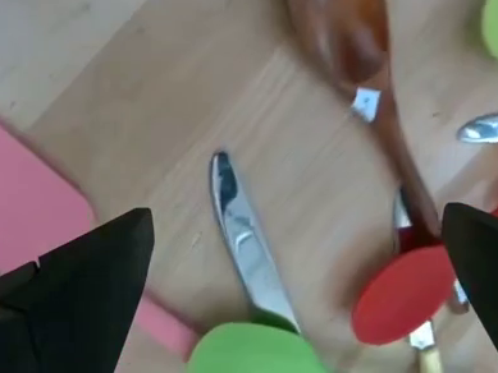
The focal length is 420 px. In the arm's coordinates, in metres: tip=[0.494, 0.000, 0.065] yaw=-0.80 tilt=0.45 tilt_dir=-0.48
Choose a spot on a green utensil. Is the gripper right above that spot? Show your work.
Green utensil: at (243, 348)
Where the gripper would land: (216, 165)
Offset right in the image ≈ 0.007 m
Offset up in the image ≈ -0.079 m
Image right, in the arm's axes = (cos(yaw), sin(yaw)) = (cos(-0.80), sin(-0.80)) = (0.697, -0.717)
Image up, in the arm's axes = (-sin(yaw), cos(yaw)) = (0.717, 0.697)
Move = offset right * image right + offset up * image up = 0.007 * (0.697, -0.717) + (-0.079) * (0.717, 0.697) = (-0.052, -0.060) m
Target = tip + move = (0.494, 0.000) + (-0.052, -0.060) = (0.442, -0.060) m
Length of the move = sqrt((-0.052)^2 + (-0.060)^2) = 0.079 m
Lined up (within 0.02 m)? 0.079 >= 0.02, so no
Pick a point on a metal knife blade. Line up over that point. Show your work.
Metal knife blade: at (237, 219)
Where the gripper would land: (216, 165)
Offset right in the image ≈ 0.009 m
Offset up in the image ≈ -0.024 m
Image right, in the arm's axes = (cos(yaw), sin(yaw)) = (cos(-0.80), sin(-0.80)) = (0.697, -0.717)
Image up, in the arm's axes = (-sin(yaw), cos(yaw)) = (0.717, 0.697)
Move = offset right * image right + offset up * image up = 0.009 * (0.697, -0.717) + (-0.024) * (0.717, 0.697) = (-0.011, -0.023) m
Target = tip + move = (0.494, 0.000) + (-0.011, -0.023) = (0.483, -0.023) m
Length of the move = sqrt((-0.011)^2 + (-0.023)^2) = 0.025 m
Lined up before the move (within 0.02 m)? 0.025 >= 0.02, so no
